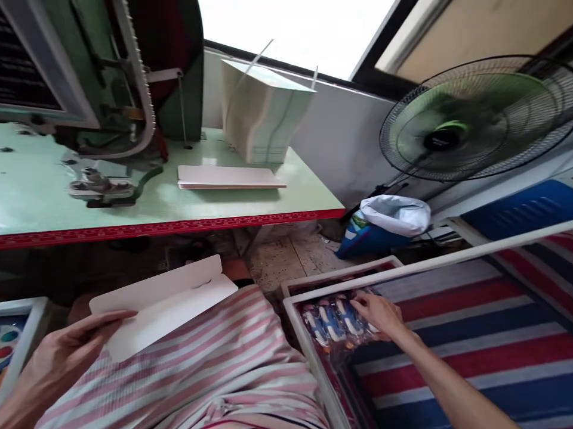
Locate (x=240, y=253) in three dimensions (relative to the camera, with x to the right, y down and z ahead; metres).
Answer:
(-0.263, 0.295, 1.039)

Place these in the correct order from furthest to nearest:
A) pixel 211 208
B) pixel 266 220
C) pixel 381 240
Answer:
pixel 381 240
pixel 266 220
pixel 211 208

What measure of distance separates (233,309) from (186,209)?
351 mm

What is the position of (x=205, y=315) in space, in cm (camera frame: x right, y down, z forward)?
(-19.9, 33.0, 43.9)

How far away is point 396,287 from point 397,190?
1094mm

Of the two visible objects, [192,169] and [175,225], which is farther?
[192,169]

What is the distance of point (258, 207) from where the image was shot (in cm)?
42.7

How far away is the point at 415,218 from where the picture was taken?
1105 mm

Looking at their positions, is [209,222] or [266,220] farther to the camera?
[266,220]

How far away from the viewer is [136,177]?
34.1cm

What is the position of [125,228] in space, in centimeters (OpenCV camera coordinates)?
(-27.3, 3.1, 29.2)

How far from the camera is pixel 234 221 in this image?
0.388 metres

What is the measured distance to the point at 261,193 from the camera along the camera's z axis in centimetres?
46.8

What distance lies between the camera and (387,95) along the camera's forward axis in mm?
943

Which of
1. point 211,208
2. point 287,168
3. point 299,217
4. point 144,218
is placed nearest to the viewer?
point 144,218

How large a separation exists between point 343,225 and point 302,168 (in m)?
0.923

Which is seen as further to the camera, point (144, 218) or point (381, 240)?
point (381, 240)

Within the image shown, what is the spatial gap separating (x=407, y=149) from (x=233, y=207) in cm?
83.3

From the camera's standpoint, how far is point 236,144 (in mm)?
565

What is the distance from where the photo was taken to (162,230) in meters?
0.326

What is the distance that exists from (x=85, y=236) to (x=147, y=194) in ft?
0.445

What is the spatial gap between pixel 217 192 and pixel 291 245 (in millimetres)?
976

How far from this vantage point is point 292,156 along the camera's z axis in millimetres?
670
